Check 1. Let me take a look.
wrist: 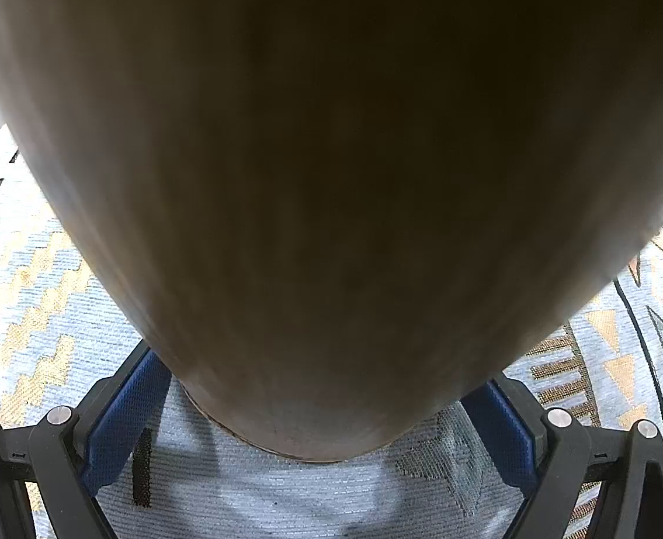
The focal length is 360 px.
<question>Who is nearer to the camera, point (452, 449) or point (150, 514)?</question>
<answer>point (150, 514)</answer>
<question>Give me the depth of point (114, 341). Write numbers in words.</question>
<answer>one hundred twenty-seven millimetres</answer>
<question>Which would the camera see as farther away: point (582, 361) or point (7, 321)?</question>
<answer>point (582, 361)</answer>
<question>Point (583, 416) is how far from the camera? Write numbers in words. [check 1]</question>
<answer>one hundred thirty-one millimetres</answer>
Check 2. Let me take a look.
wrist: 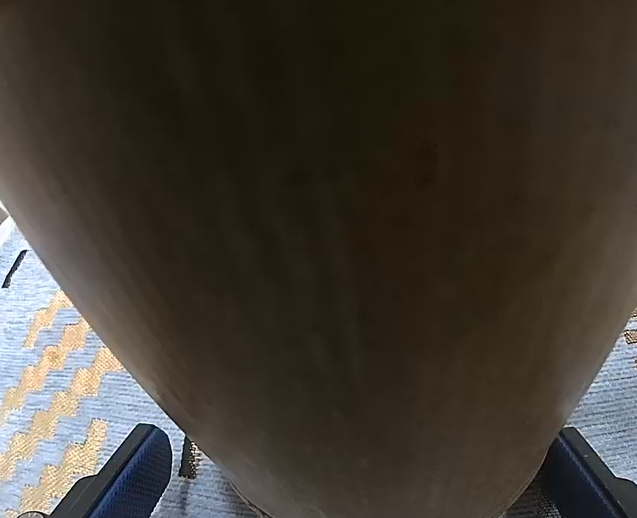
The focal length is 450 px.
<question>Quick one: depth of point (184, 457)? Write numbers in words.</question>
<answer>one hundred twenty-one millimetres</answer>
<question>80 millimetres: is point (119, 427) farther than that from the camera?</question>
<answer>yes</answer>
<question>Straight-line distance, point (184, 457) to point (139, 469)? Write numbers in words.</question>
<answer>thirty millimetres</answer>
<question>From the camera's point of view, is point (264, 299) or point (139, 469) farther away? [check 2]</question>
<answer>point (139, 469)</answer>
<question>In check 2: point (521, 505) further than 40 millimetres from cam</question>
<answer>yes</answer>
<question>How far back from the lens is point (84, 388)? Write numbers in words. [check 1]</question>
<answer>one hundred thirteen millimetres</answer>
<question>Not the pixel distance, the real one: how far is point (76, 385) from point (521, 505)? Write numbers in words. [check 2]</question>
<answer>one hundred fifty-three millimetres</answer>
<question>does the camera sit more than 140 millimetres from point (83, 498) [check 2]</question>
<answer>no</answer>
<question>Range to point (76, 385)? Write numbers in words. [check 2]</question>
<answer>one hundred forty-six millimetres</answer>
